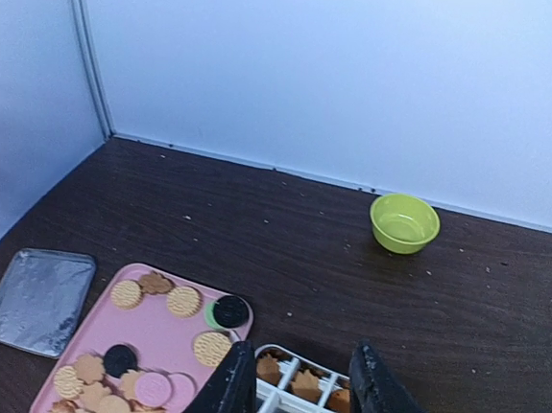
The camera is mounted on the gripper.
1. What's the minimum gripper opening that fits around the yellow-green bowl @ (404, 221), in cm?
Roughly 10.9cm.
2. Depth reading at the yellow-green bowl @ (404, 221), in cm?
Roughly 53.5cm.
